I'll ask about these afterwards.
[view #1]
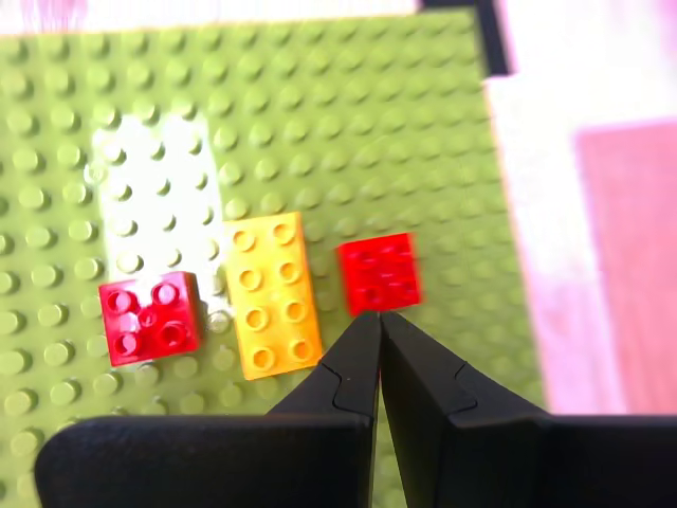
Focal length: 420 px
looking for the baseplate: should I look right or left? left
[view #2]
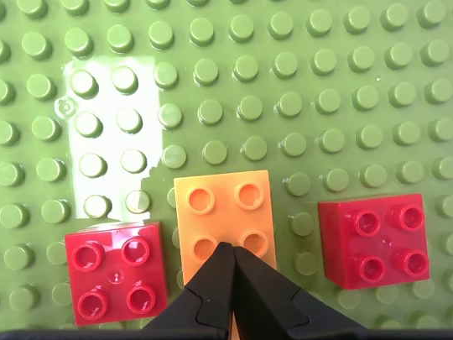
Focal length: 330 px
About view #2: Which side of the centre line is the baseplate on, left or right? right
